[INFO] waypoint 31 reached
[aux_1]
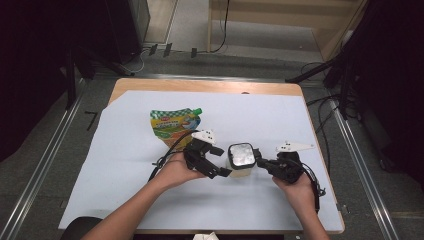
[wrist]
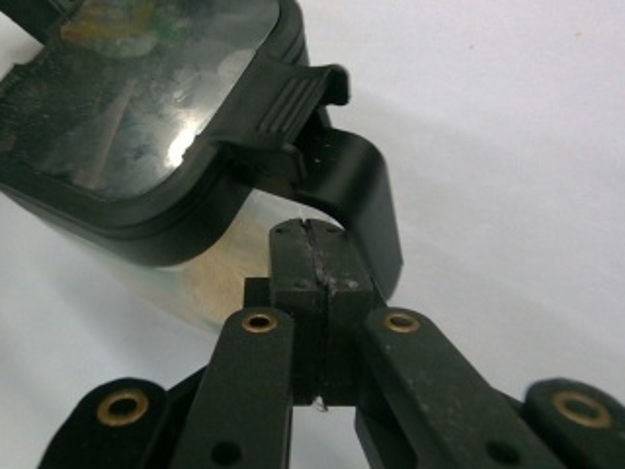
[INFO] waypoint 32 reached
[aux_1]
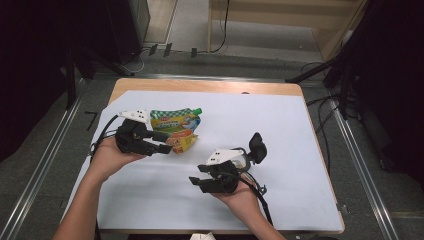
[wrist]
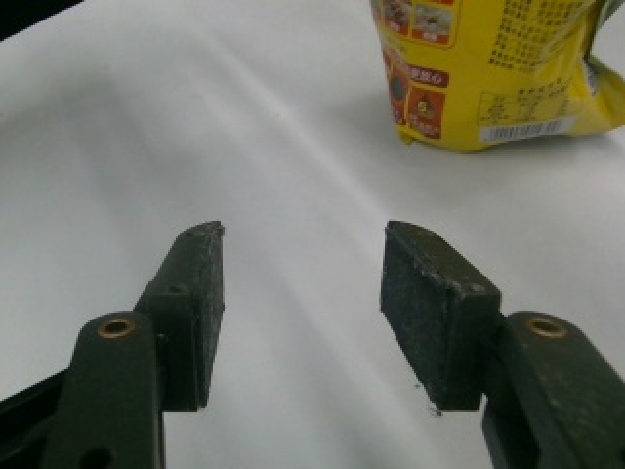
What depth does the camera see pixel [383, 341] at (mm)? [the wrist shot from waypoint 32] 164
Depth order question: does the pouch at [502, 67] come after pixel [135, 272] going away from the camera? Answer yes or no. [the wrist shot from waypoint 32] no
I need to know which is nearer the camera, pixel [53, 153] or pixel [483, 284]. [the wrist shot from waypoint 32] pixel [483, 284]
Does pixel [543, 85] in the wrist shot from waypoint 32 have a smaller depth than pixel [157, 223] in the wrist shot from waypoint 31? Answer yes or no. no
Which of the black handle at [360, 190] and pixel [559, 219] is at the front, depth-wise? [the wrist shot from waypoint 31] black handle at [360, 190]
